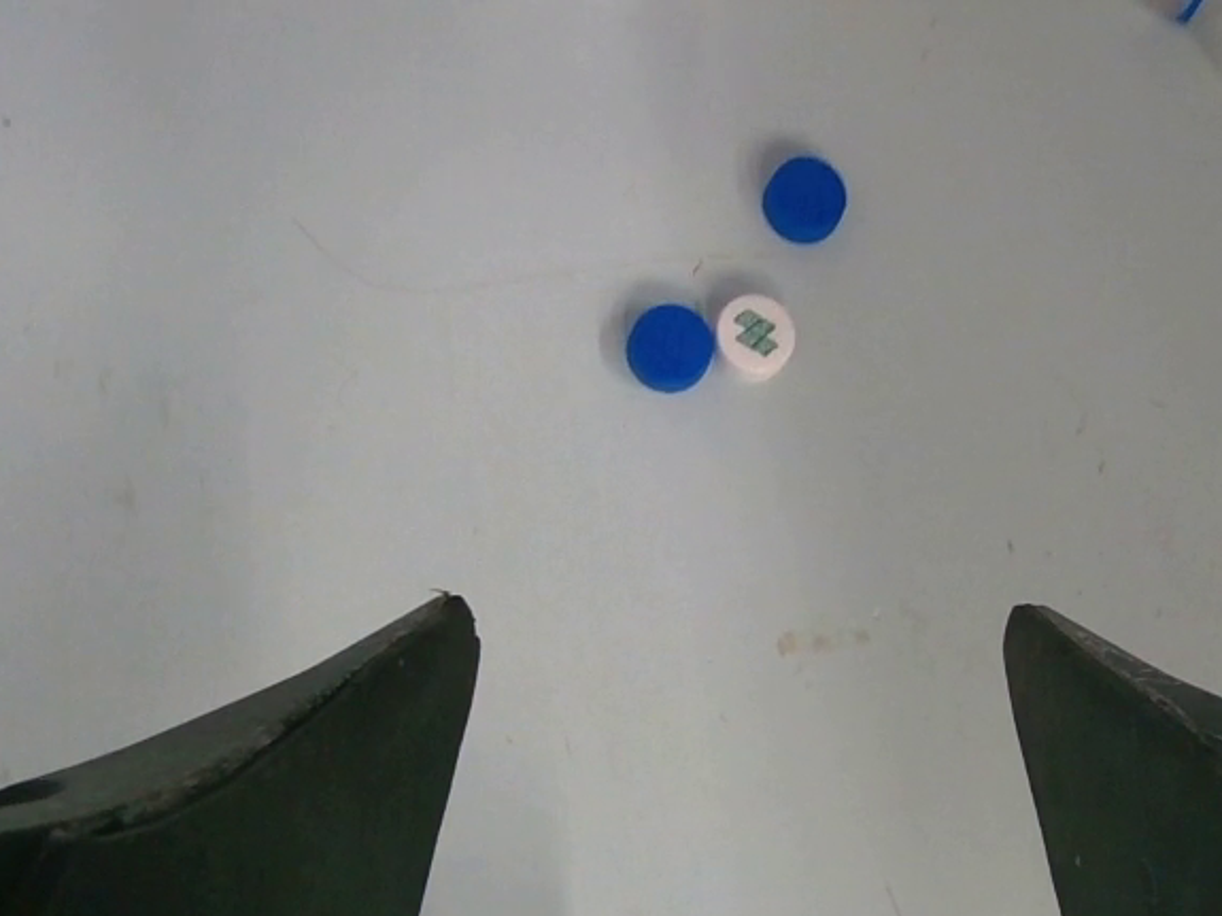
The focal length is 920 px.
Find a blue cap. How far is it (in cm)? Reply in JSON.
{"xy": [668, 347], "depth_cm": 32.4}
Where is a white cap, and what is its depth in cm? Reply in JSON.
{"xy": [759, 334], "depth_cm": 32.8}
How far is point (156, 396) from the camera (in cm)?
29.8
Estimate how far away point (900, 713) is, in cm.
33.9
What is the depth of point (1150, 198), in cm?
37.7
